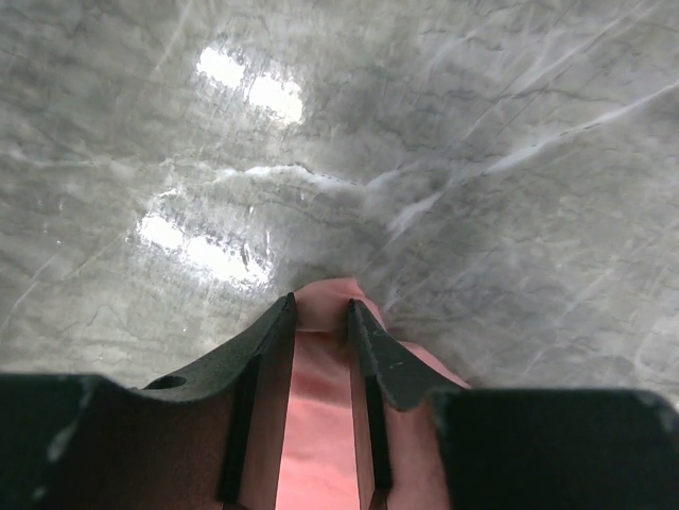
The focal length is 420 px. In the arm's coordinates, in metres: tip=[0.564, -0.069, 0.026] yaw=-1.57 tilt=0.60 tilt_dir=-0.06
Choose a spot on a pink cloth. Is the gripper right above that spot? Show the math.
Pink cloth: at (319, 464)
Spot straight below the gripper: (321, 304)
Error right in the picture ≈ -0.001 m
Error up in the picture ≈ -0.077 m
Picture right, in the arm's axes = (cos(yaw), sin(yaw)) = (cos(-1.57), sin(-1.57)) = (0.001, -1.000)
Picture up, in the arm's axes = (-sin(yaw), cos(yaw)) = (1.000, 0.001)
Move = error right * picture right + error up * picture up = -0.001 * (0.001, -1.000) + (-0.077) * (1.000, 0.001) = (-0.077, 0.001) m
Target = tip + move = (0.564, -0.069) + (-0.077, 0.001) = (0.487, -0.068) m
Distance to move = sqrt((-0.077)^2 + 0.001^2) = 0.077 m
Lined up (within 0.02 m)? 0.077 >= 0.02, so no
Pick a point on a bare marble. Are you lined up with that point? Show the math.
Bare marble: at (208, 156)
Spot straight below the gripper: (321, 304)
Error right in the picture ≈ -0.038 m
Error up in the picture ≈ 0.052 m
Picture right, in the arm's axes = (cos(yaw), sin(yaw)) = (cos(-1.57), sin(-1.57)) = (0.001, -1.000)
Picture up, in the arm's axes = (-sin(yaw), cos(yaw)) = (1.000, 0.001)
Move = error right * picture right + error up * picture up = -0.038 * (0.001, -1.000) + 0.052 * (1.000, 0.001) = (0.052, 0.038) m
Target = tip + move = (0.564, -0.069) + (0.052, 0.038) = (0.616, -0.031) m
Distance to move = sqrt(0.052^2 + 0.038^2) = 0.064 m
Lined up (within 0.02 m)? 0.064 >= 0.02, so no
